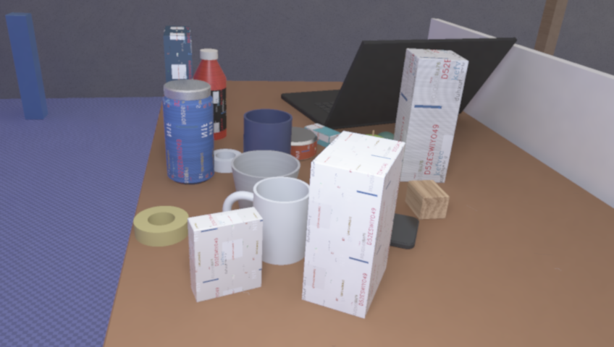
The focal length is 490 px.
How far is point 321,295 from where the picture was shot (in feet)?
1.596

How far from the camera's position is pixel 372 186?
420 millimetres

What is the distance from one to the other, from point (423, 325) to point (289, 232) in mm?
168

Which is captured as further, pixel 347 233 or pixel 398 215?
pixel 398 215

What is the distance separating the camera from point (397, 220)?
0.643m

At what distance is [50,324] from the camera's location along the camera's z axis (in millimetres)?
1430

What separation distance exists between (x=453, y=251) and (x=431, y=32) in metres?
0.884

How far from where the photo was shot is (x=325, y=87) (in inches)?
50.02

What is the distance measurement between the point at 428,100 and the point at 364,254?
34.8 cm

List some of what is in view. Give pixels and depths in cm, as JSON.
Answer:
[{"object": "box", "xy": [350, 220], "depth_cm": 44.1}, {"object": "mug", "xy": [279, 217], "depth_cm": 52.5}, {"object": "jar", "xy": [188, 131], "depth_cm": 67.7}]

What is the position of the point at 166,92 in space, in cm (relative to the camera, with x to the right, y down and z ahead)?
(-19.3, -11.1, 66.8)

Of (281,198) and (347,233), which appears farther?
(281,198)

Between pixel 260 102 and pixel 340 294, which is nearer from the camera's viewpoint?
pixel 340 294

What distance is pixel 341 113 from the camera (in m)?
0.941

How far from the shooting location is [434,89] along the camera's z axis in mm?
711

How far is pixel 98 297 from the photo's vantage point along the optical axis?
1.548 metres

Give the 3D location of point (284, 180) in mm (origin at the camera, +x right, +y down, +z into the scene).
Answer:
(-26, 8, 575)

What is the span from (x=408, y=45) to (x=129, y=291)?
60.3 cm
